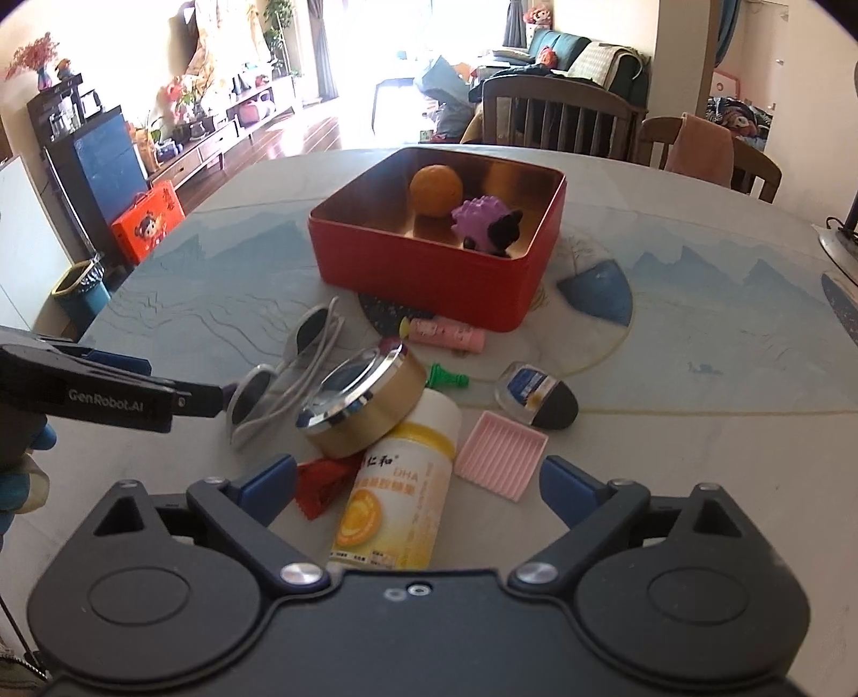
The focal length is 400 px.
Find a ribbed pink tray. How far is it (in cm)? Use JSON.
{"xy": [499, 453], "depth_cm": 22.2}
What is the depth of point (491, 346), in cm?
27.5
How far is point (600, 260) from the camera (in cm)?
33.5
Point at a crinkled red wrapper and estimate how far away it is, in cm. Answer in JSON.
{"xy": [322, 480], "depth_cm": 19.6}
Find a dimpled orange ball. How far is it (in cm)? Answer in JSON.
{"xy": [436, 191], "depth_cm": 34.5}
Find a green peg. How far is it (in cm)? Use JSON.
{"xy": [445, 378], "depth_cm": 25.0}
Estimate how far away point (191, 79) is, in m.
2.061
